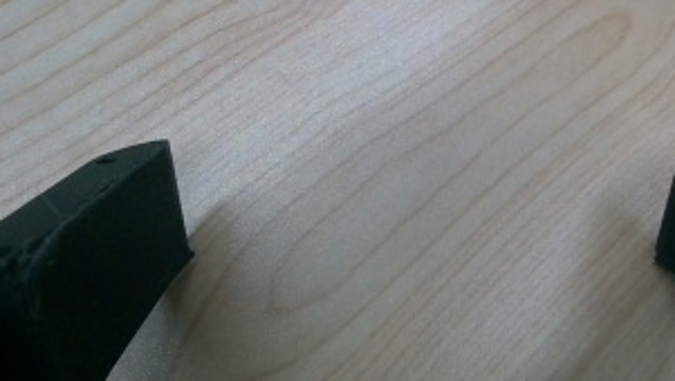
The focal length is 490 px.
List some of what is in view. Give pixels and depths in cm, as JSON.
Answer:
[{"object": "table", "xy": [411, 135], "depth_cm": 10.8}]

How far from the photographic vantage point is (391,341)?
0.093m

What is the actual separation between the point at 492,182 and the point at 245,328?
2.31 inches

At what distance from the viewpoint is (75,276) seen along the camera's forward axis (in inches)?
2.54

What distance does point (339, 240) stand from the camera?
0.330 feet

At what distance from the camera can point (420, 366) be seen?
92 millimetres

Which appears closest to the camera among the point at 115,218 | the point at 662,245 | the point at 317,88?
the point at 115,218

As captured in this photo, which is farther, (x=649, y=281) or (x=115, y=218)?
(x=649, y=281)

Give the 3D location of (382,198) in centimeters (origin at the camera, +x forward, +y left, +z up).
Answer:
(10.3, -1.0, -0.2)

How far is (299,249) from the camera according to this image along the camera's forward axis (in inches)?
3.97

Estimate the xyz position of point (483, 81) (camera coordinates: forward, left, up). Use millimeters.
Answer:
(111, -34, 26)

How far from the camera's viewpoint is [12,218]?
66mm

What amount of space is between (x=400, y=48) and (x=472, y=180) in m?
0.038

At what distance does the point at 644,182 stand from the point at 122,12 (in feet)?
0.429

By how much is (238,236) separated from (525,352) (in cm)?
6.2

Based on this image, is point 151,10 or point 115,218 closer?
point 115,218

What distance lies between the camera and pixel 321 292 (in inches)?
3.84

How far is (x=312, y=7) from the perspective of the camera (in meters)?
0.122
